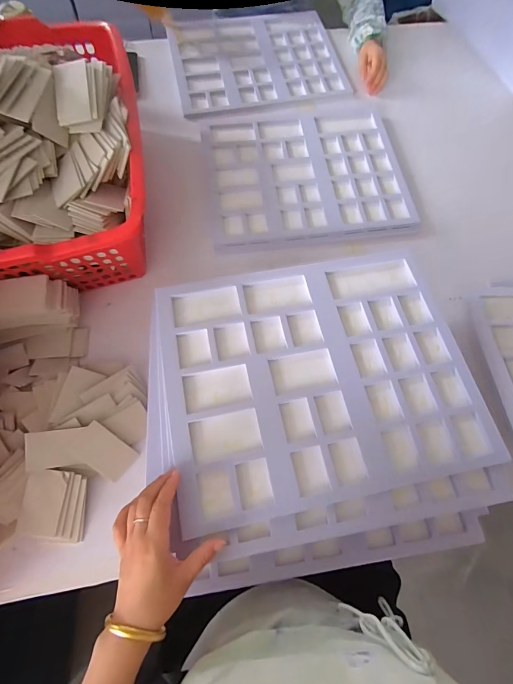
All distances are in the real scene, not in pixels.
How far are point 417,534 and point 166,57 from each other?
1155mm

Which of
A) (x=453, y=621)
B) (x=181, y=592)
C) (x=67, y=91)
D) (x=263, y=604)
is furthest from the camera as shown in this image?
(x=453, y=621)

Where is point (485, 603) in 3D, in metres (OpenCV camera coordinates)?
(0.756, 0.863, 1.103)

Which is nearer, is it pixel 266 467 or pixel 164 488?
pixel 164 488

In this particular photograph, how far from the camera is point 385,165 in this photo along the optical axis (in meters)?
0.745

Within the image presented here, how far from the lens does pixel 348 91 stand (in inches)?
33.01

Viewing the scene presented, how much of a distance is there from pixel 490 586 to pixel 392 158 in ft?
4.451

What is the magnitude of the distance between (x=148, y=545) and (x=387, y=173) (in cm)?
80.6

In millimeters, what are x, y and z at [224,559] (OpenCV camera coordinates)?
(-41, 277, 429)

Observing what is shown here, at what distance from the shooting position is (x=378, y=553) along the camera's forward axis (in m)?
0.442

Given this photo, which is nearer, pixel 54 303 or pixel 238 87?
pixel 54 303

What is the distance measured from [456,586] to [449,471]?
98.0 cm

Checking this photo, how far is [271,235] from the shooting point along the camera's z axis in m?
0.686

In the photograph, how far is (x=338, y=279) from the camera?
0.551 metres

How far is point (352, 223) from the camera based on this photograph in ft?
2.276

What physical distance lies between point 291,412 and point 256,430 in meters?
0.054

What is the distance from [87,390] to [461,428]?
54.7cm

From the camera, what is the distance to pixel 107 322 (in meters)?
0.618

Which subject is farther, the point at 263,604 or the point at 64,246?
the point at 64,246

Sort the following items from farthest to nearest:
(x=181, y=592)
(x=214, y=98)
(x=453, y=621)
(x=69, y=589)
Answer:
(x=453, y=621), (x=214, y=98), (x=69, y=589), (x=181, y=592)

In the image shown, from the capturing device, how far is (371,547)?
445 mm

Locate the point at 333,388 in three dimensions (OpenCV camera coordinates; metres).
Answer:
(0.109, 0.065, 0.472)

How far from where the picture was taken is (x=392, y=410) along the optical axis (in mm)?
456
